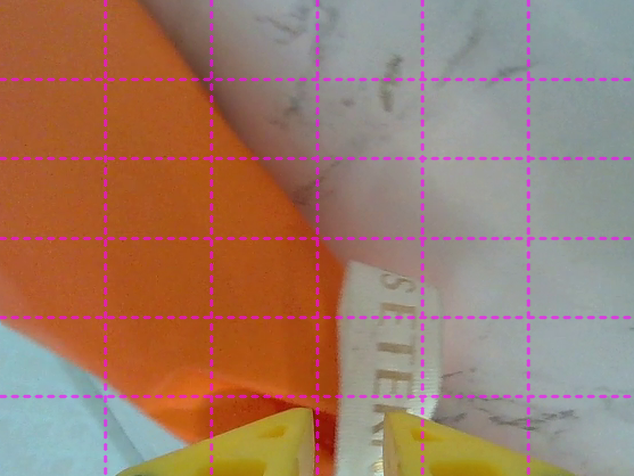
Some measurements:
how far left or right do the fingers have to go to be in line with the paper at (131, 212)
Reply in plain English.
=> I need to move sideways to line up with the paper at (131, 212), and the move is 2.6 inches left.
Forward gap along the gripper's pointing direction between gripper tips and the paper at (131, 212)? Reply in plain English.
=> The forward offset of the paper at (131, 212) from the gripper's fingertips along the gripper's pointing direction is 2.2 inches.
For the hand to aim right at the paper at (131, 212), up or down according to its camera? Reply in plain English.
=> Seen from the hand camera, aiming at the paper at (131, 212) calls for a shift up.
